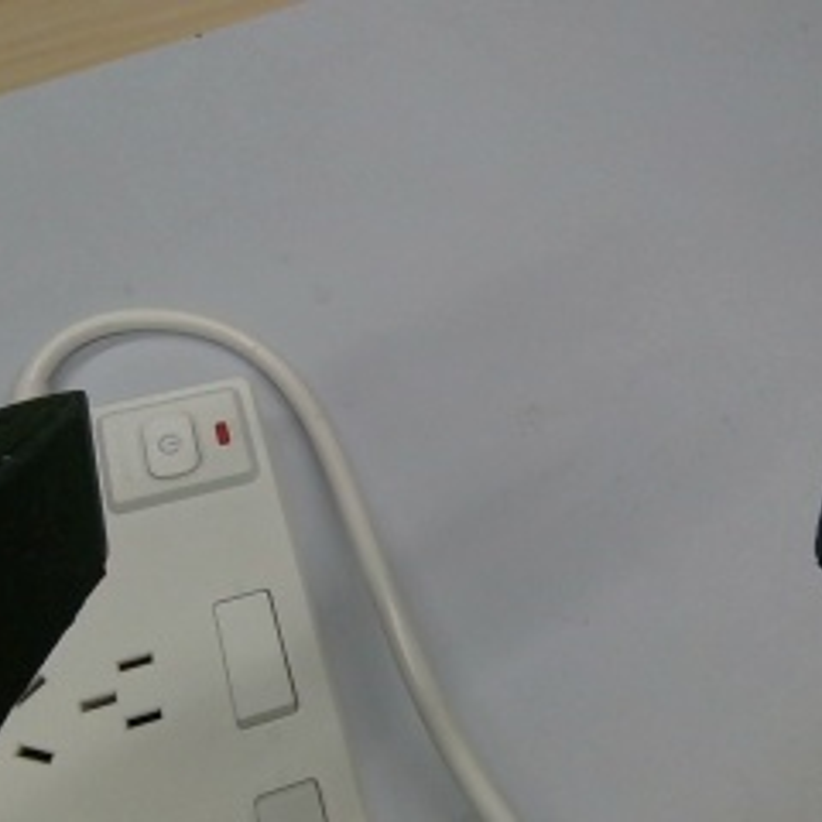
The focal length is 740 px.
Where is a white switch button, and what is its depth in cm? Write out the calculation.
Location: (258, 669)
Opposite edges: (238, 597), (269, 720)
Apparent size = sqrt((269 - 238)^2 + (720 - 597)^2) = 127 px
Physical size: about 2.9 cm
Depth = focal length * physical size / apparent size = 740 * 2.9 / 127 = 16.9 cm
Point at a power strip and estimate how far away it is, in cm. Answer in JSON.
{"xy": [172, 724], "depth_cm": 16.6}
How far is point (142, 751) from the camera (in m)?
0.16
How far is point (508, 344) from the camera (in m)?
0.25
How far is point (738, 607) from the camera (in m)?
0.21
